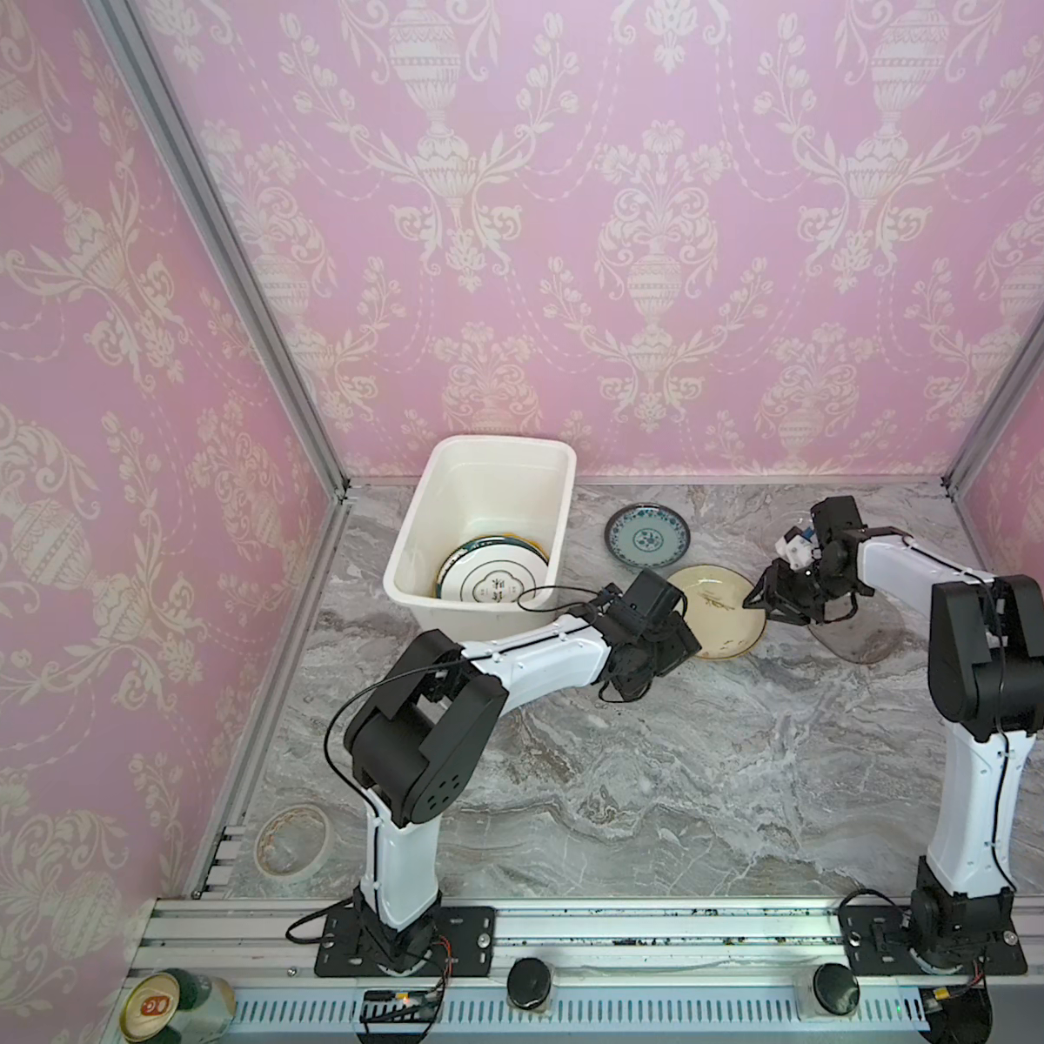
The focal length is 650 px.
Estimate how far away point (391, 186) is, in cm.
86.0
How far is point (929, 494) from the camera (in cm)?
122.5
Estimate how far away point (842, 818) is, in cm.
84.6
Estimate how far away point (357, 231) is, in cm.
90.3
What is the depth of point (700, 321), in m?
1.010
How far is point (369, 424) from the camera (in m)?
1.175
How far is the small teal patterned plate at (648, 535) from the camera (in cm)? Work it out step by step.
Endpoints: (605, 535), (690, 535)
Real span ~ 15.1 cm
Span in the image = 690 - 605 = 85 px
Distance from the camera = focal length * real span / span in the image = 650 * 15.1 / 85 = 115.5 cm
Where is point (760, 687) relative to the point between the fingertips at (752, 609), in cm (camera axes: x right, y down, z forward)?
0.1, 11.2, -5.2
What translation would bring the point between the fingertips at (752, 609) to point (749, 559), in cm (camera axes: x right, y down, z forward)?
1.5, -7.6, 10.0
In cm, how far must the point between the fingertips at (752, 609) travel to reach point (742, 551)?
14.1
